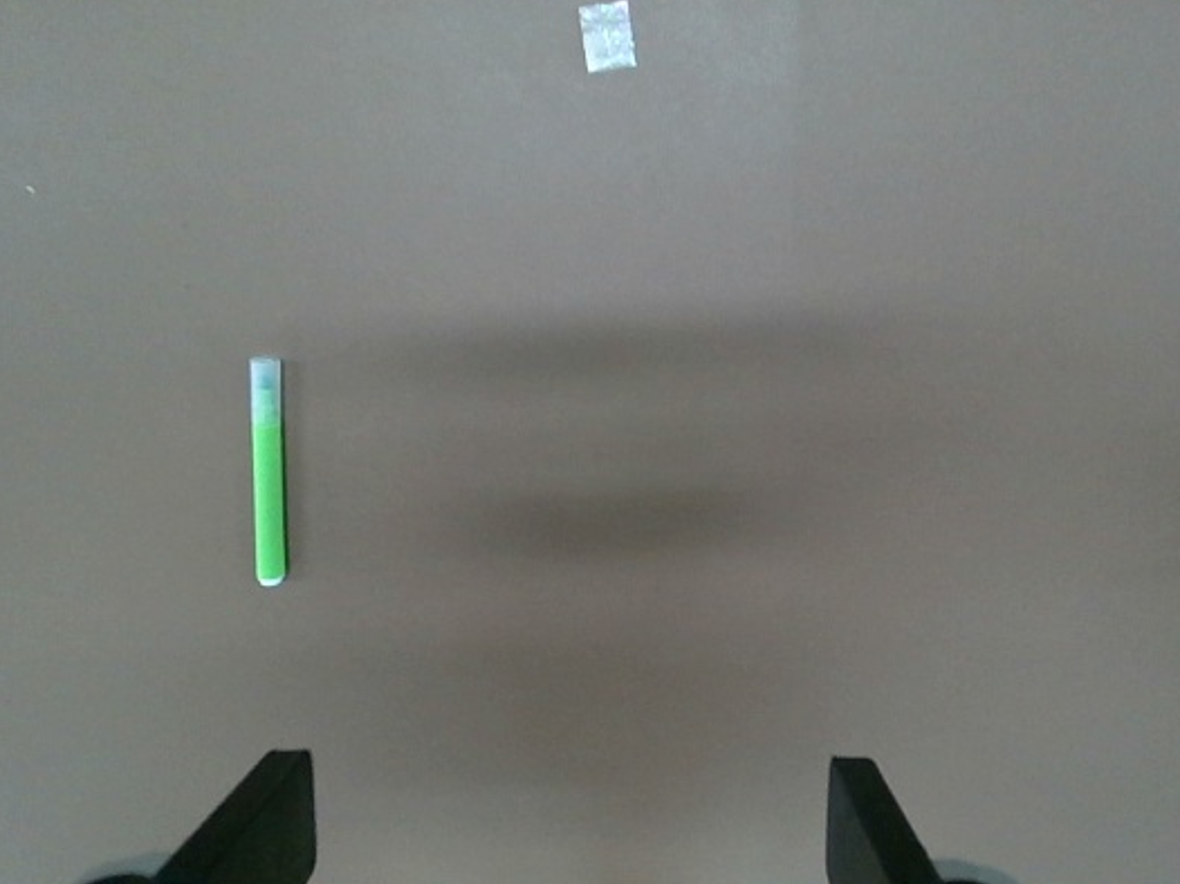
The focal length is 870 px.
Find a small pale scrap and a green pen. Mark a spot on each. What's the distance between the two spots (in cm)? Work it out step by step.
Small pale scrap: at (609, 43), depth ≈ 41.4 cm
Green pen: at (270, 496), depth ≈ 48.1 cm
Offset across the image ≈ 29.1 cm
Depth offset = 48.1 − 41.4 = 6.7 cm
Total distance = √(offset across the image² + depth offset²) = √(29.1² + 6.7²) = 29.9 cm
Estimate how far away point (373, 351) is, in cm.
46.1
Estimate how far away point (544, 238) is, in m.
0.442
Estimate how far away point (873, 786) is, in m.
0.135
